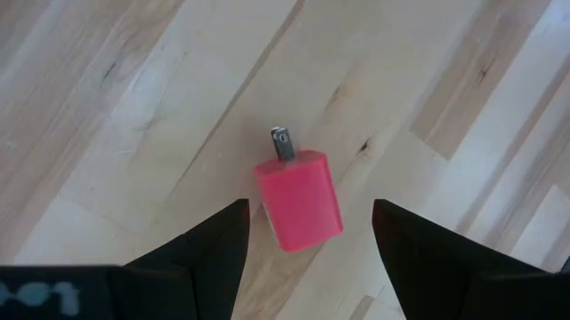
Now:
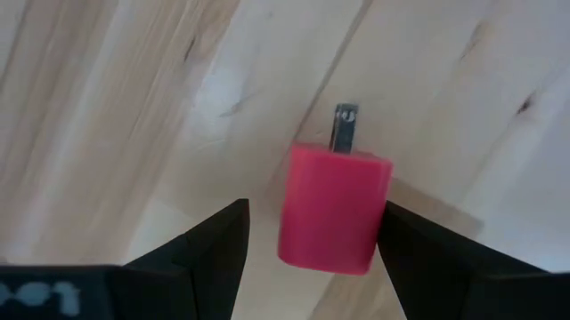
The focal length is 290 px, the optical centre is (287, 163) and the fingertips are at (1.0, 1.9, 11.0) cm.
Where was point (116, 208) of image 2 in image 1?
[15, 205]
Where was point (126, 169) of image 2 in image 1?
[32, 169]
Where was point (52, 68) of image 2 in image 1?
out of view
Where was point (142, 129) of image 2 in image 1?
[54, 134]
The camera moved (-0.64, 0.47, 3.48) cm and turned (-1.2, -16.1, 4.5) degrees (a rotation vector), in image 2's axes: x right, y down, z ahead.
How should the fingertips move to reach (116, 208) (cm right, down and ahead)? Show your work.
Match in image 1: (15, 205)
Lens distortion: small
Without the rotation = (15, 205) rotated by (1.2, 16.1, -4.5) degrees = (142, 206)
Parallax in x = 142 - 116 = 26 px
Pixels from centre = 142 - 287 = -145 px
Depth = (focal length · move right - pixels from centre · move ahead) / parallax = (290 · (-0.64) - (-145) · 3.48) / 26 = (-185.6 - (-504.6)) / 26 = 319 / 26 = 12.3 cm
Right of the camera = (x - centre x) · depth / focal length = (116 - 287) · 12.3 / 290 = -7.3 cm
Down from the camera = (y - centre y) · depth / focal length = (208 - 163) · 12.3 / 290 = 1.9 cm
From the fingertips = (right, down, depth) - fingertips = (-7.3, 1.9, 12.3) - (1.0, 1.9, 11.0) = (-8.3, 0.0, 1.3) cm
Between the fingers? no
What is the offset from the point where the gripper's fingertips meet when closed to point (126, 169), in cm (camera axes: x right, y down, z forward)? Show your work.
Match in image 1: (32, 169)
Lens distortion: small
Without the rotation = (32, 169) rotated by (1.2, 16.1, -4.5) degrees = (151, 176)
Parallax in x = 151 - 126 = 25 px
Pixels from centre = 151 - 287 = -136 px
Depth = (focal length · move right - pixels from centre · move ahead) / parallax = (290 · (-0.64) - (-136) · 3.48) / 25 = (-185.6 - (-473.28)) / 25 = 287.68 / 25 = 11.5 cm
Right of the camera = (x - centre x) · depth / focal length = (126 - 287) · 11.5 / 290 = -6.4 cm
Down from the camera = (y - centre y) · depth / focal length = (169 - 163) · 11.5 / 290 = 0.2 cm
From the fingertips = (right, down, depth) - fingertips = (-6.4, 0.2, 11.5) - (1.0, 1.9, 11.0) = (-7.4, -1.7, 0.5) cm
Between the fingers? no
